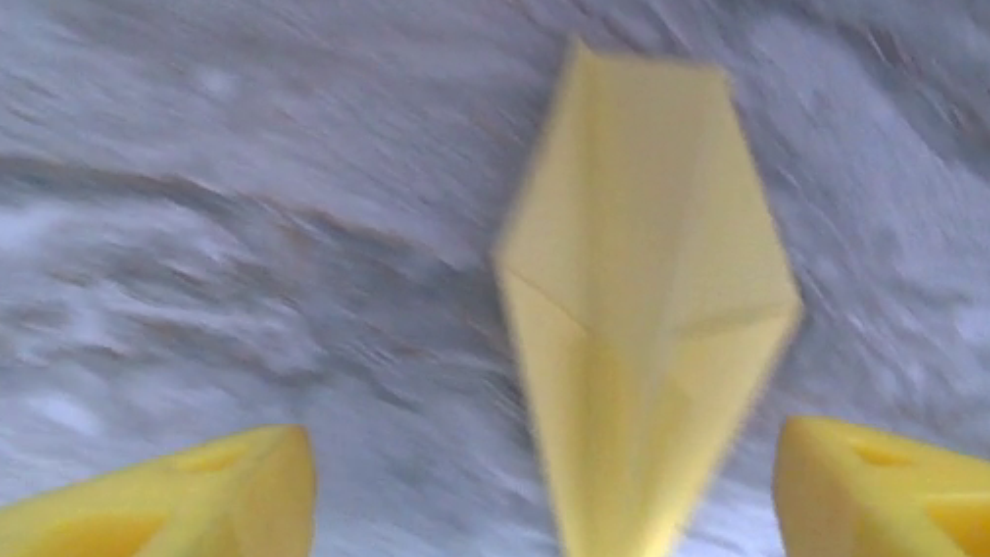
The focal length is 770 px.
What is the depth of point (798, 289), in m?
0.295
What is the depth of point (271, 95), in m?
0.274
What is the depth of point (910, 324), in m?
0.300
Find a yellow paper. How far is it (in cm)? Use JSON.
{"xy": [651, 301], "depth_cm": 26.5}
